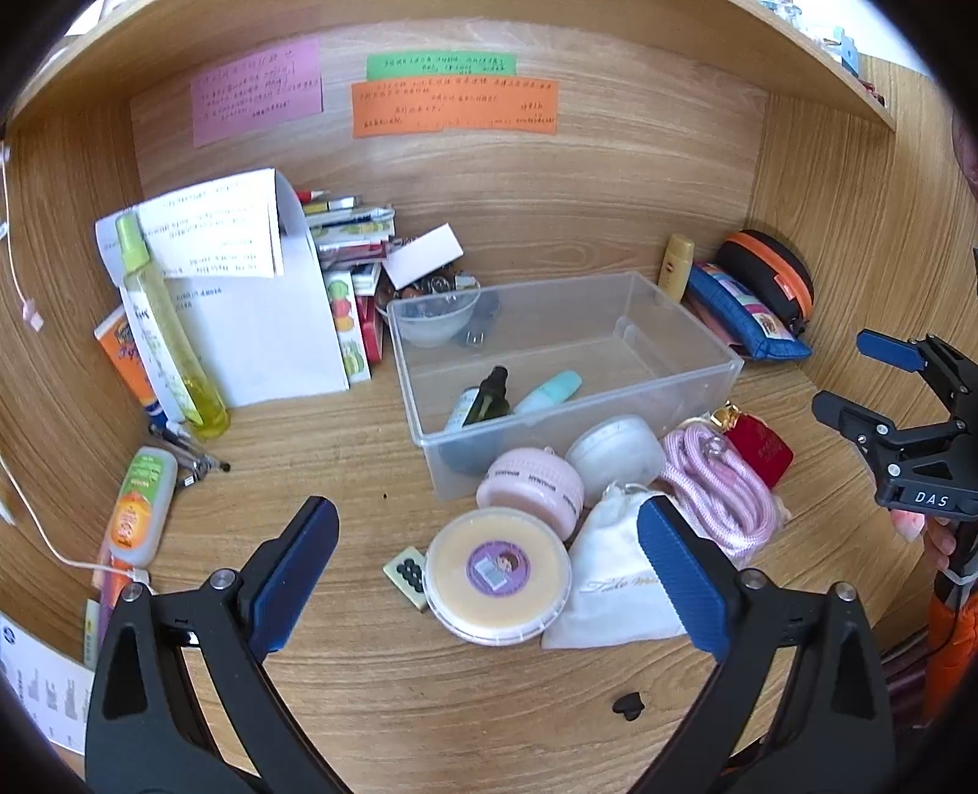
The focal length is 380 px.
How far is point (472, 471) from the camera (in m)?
0.233
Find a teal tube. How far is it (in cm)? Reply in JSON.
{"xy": [546, 391], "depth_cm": 30.7}
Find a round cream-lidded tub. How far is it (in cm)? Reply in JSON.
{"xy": [499, 575], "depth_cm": 15.4}
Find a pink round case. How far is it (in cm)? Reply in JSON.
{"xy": [530, 489], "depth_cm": 19.0}
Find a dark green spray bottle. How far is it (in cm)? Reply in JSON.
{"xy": [486, 400], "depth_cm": 26.4}
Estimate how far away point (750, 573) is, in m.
0.063
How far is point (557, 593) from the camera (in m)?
0.147
